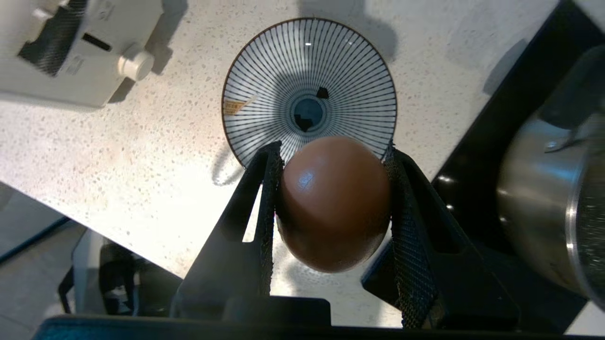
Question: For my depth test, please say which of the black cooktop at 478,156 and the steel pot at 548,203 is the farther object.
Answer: The black cooktop.

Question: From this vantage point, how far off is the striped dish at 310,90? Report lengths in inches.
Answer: 13.1 in.

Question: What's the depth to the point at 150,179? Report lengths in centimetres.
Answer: 32.1 cm.

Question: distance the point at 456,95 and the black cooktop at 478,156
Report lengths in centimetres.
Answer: 7.9 cm.

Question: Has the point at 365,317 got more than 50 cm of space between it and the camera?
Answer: No.

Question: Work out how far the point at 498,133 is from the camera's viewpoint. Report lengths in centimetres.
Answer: 37.1 cm.

